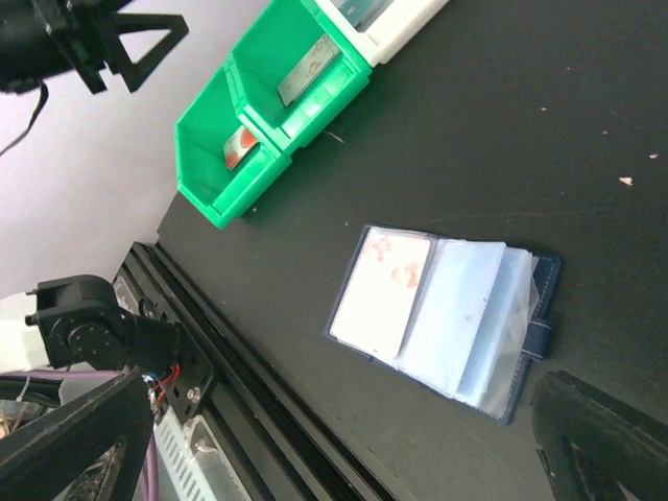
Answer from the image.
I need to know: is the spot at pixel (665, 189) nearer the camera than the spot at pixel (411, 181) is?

Yes

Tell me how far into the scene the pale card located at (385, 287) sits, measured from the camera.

12.0 inches

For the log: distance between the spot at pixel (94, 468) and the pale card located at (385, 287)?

9.7 inches

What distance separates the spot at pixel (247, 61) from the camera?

20.0 inches

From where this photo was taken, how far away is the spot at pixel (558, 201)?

9.9 inches

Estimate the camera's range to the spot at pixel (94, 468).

2.9 inches

